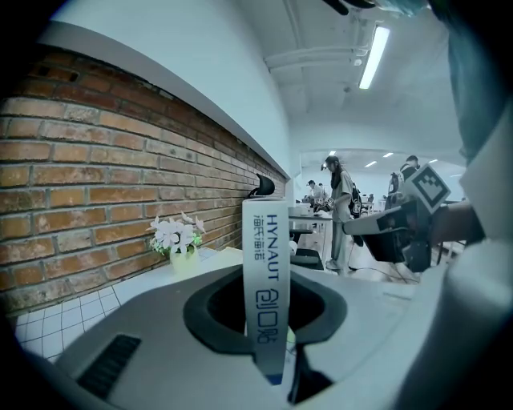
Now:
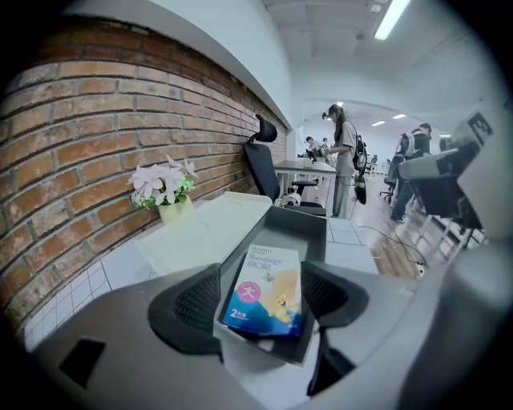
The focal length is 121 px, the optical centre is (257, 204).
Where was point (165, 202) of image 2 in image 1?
[178, 252]
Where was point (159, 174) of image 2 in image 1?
[176, 229]
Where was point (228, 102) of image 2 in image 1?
[234, 162]
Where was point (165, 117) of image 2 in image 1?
[182, 177]
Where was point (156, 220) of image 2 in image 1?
[164, 262]
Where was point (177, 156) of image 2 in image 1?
[188, 209]
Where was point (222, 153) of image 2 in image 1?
[226, 206]
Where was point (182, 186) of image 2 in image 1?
[193, 241]
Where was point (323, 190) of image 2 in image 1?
[322, 235]
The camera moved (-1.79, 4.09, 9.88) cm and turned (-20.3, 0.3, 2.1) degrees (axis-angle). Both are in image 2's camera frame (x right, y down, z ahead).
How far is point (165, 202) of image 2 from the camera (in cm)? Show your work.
In image 1: (178, 252)
Lens distortion: too large to triangulate
Depth ≈ 27.7 cm
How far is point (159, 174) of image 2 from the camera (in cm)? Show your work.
In image 1: (176, 229)
Lens distortion: too large to triangulate
Depth ≈ 24.5 cm
